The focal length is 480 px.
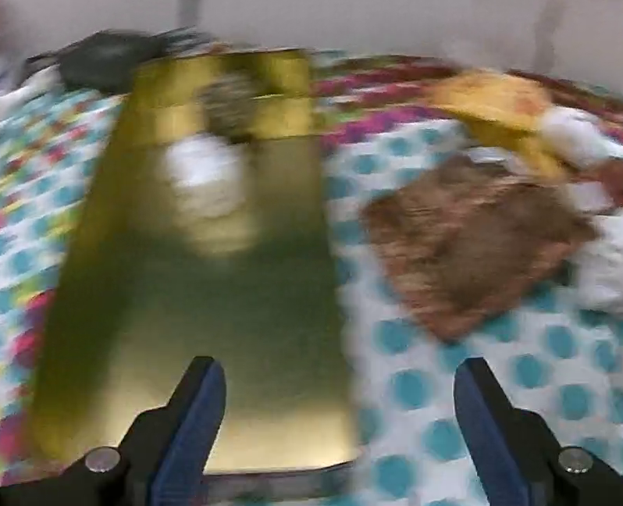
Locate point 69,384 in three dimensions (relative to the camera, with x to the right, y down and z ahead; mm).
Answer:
(-134, 73, 233)

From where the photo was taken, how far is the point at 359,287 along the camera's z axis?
0.972ft

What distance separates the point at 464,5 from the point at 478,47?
50 millimetres

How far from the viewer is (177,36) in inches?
19.62

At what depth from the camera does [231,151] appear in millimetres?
328

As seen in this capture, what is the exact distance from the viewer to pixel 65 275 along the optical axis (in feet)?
0.801

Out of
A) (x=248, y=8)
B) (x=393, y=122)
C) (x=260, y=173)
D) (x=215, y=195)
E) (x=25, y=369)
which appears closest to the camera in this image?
(x=25, y=369)

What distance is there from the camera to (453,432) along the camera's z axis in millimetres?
234

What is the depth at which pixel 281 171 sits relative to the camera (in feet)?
1.178

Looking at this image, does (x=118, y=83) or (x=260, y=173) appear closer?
(x=260, y=173)

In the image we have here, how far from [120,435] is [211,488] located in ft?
0.189

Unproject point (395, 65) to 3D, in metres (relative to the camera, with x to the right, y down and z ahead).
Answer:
(0.087, -0.197, 0.471)

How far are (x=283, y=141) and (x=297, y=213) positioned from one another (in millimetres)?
82

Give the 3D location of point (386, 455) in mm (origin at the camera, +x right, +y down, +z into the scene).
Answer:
(37, 104, 228)

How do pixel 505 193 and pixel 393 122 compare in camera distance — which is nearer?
pixel 505 193

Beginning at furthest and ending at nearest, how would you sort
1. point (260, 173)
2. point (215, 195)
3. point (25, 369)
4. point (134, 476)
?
1. point (260, 173)
2. point (215, 195)
3. point (25, 369)
4. point (134, 476)

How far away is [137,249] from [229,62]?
0.610 feet

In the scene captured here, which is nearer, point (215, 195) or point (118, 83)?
point (215, 195)

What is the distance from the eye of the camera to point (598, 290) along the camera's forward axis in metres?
0.254

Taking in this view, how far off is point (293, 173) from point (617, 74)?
41.0 cm

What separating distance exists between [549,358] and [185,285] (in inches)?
8.98

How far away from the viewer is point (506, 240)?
0.858ft

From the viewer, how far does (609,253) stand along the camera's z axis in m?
0.248
